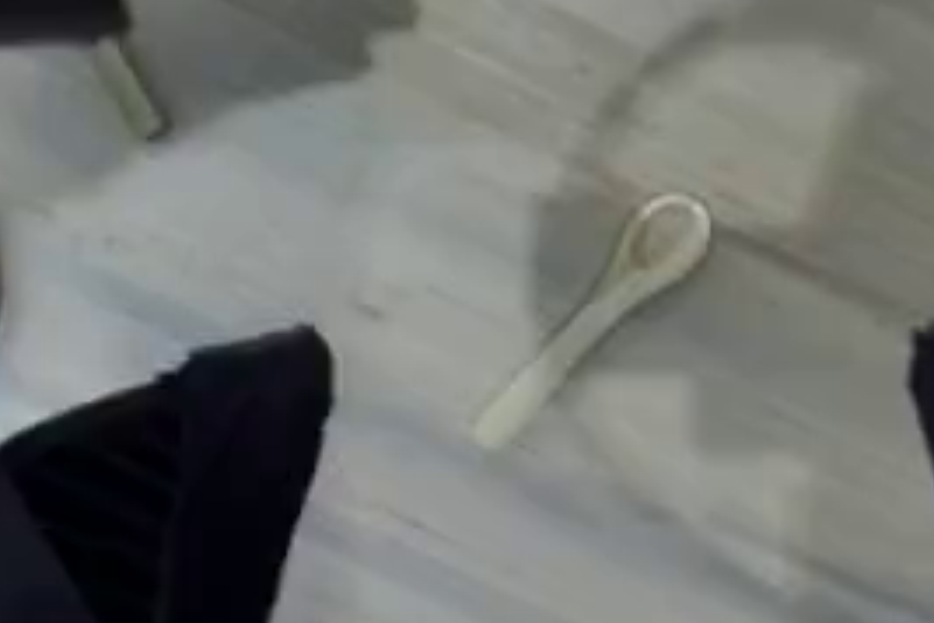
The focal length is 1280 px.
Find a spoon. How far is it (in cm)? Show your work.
Pixel: (659, 253)
Endpoints: (473, 430), (698, 205)
Apparent size = sqrt((698 - 473)^2 + (430 - 205)^2) = 318 px
Actual size: about 10.9 cm
Depth = focal length * actual size / apparent size = 1280 * 10.9 / 318 = 43.9 cm
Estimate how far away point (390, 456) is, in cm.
44.4
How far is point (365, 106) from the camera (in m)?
0.422
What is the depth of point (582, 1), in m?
0.410
